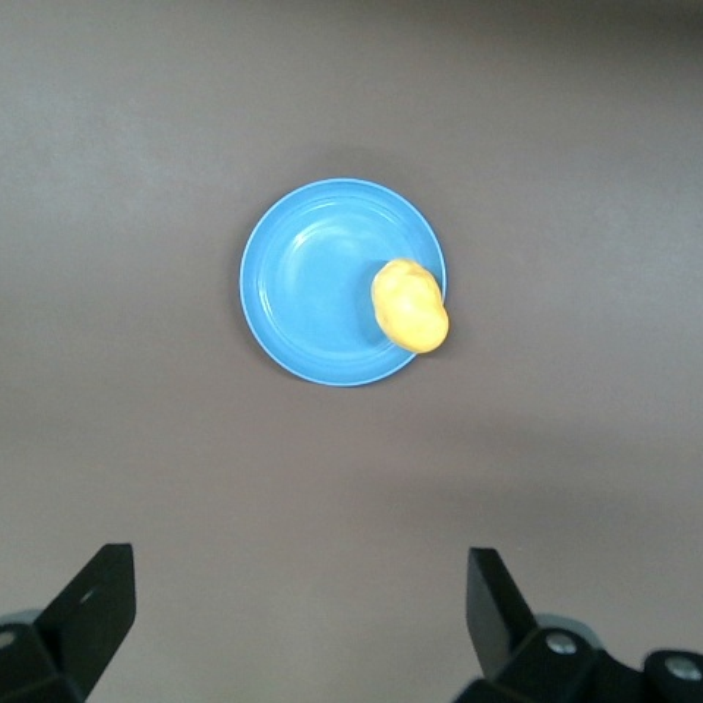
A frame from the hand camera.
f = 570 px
what move, relative to the hand itself, reaches the yellow potato @ (406,293)
No need to be exact.
Answer:
Right 7 cm; up 7 cm; forward 36 cm.
I'd like to know the vertical offset, gripper frame, from my fingers' line to the blue plate @ (318,248). No need to be exact.
Answer:
Up 12 cm.
